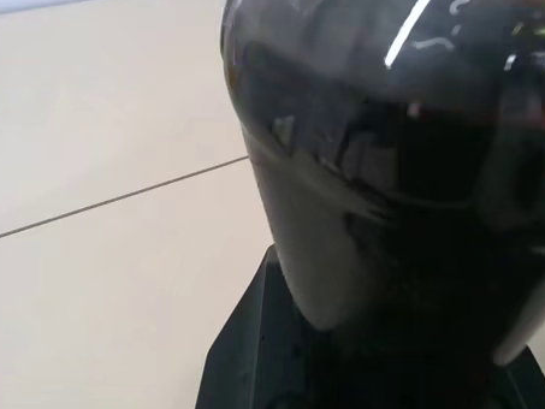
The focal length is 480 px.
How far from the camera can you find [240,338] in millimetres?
66

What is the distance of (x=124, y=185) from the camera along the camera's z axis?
0.871 ft

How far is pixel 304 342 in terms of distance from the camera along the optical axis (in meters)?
0.06

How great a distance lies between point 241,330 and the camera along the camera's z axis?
0.221ft

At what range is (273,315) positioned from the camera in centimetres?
6.7

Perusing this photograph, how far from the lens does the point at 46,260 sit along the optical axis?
22.6 cm

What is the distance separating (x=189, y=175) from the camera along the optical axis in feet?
0.89

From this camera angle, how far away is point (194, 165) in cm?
27.6
